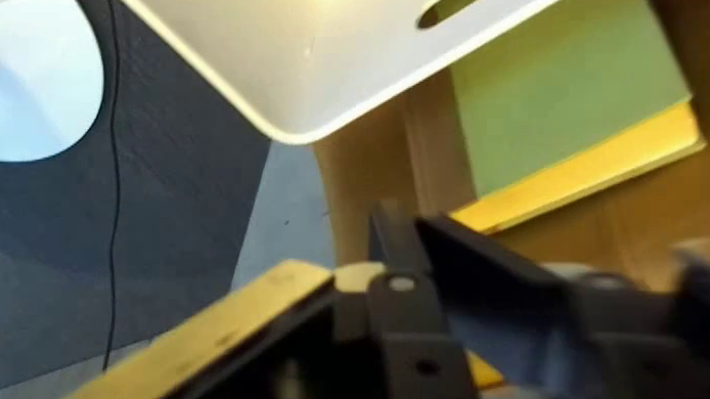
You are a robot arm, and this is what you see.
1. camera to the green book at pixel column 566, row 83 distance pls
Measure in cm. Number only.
39.6
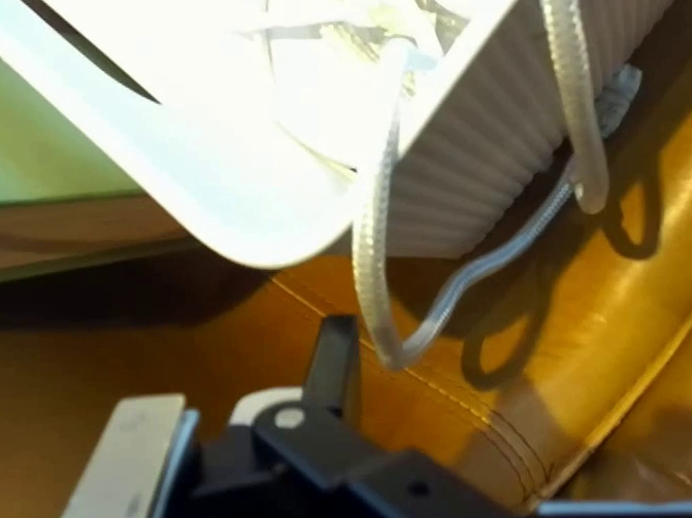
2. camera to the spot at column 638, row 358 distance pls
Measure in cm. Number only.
28.0
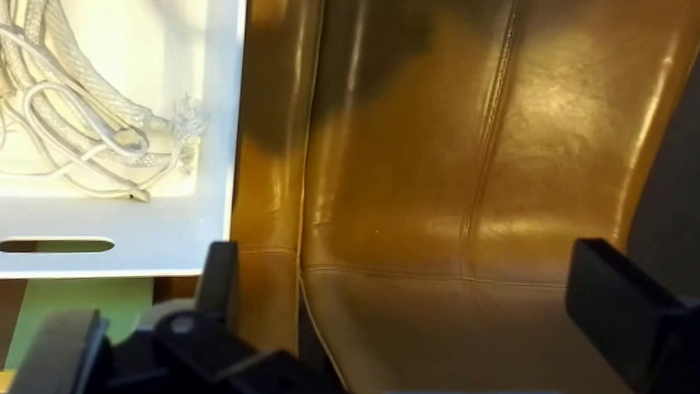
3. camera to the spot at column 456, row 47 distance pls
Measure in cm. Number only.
66.2
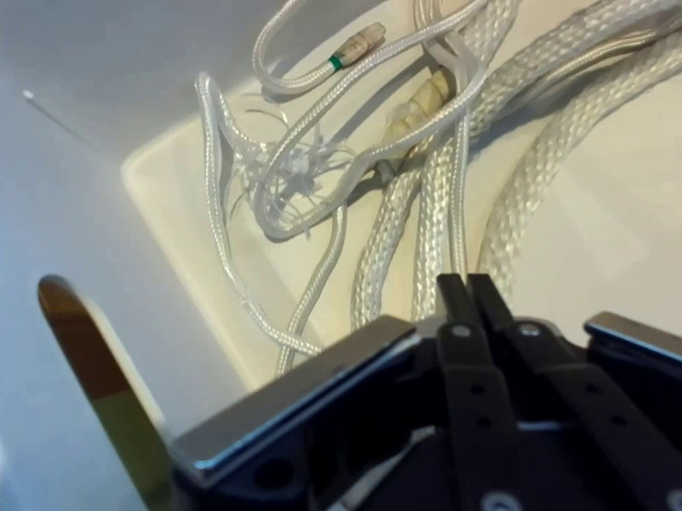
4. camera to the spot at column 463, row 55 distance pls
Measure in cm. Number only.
24.8
